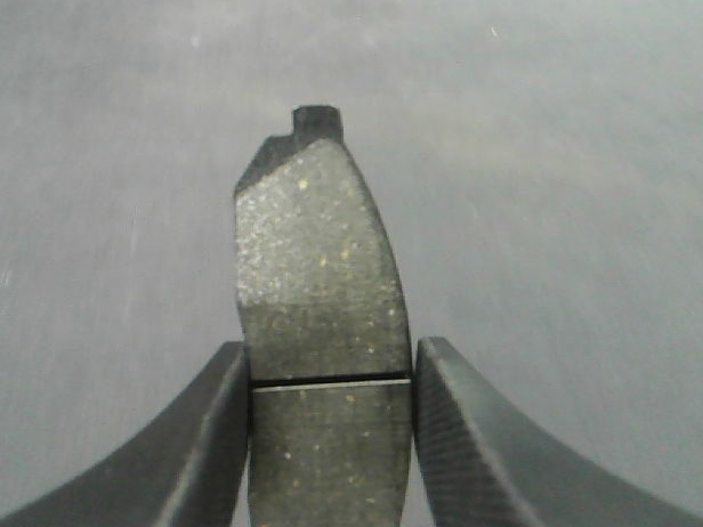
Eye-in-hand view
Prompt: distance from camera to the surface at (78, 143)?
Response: approximately 43.4 cm

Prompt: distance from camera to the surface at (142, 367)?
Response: approximately 31.3 cm

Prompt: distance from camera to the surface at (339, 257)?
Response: approximately 12.0 cm

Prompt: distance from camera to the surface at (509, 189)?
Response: approximately 42.5 cm

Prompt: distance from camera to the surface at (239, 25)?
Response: approximately 56.7 cm

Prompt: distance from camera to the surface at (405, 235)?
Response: approximately 38.6 cm

